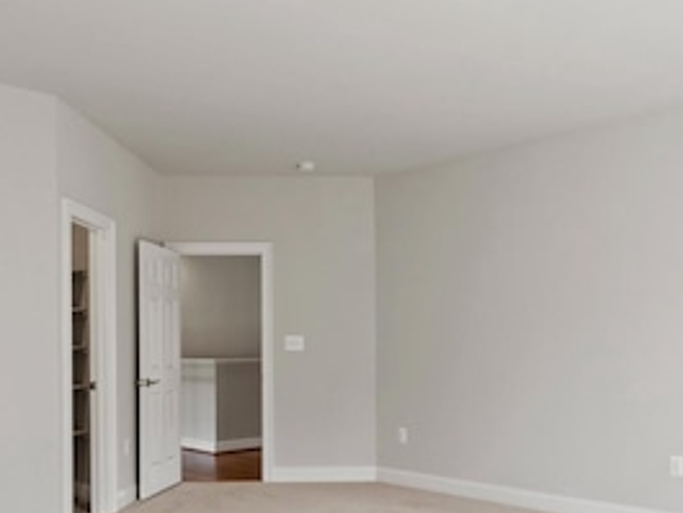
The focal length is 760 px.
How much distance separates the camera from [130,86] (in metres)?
4.54

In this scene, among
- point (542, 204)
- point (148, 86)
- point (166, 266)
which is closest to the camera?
point (148, 86)

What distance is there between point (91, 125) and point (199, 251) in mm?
1688

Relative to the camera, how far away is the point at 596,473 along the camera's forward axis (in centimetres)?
475

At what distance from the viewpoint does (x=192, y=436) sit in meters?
8.67

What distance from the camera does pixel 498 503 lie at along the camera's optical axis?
17.4 ft

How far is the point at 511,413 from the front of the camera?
211 inches

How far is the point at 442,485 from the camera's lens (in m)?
5.78

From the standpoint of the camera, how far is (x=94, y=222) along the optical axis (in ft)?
17.2

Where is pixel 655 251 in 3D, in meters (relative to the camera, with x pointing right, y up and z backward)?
(1.96, 0.02, -4.61)

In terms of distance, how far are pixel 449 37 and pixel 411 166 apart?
2.54 metres

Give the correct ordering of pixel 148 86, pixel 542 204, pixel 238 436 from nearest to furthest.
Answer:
1. pixel 148 86
2. pixel 542 204
3. pixel 238 436

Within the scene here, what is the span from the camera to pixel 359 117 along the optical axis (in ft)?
16.4

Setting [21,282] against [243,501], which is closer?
[21,282]

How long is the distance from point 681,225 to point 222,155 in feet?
10.9

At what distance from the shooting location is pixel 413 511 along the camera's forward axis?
5.07m

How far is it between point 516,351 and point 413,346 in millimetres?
1047

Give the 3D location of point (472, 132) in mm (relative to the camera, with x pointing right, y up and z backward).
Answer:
(915, 813, -5307)

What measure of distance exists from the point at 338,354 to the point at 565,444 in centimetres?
222

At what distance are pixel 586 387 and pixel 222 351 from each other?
17.4 feet

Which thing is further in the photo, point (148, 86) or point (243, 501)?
point (243, 501)

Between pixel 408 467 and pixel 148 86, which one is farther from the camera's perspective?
pixel 408 467

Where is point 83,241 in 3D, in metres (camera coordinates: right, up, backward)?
(-2.00, 0.08, -6.37)
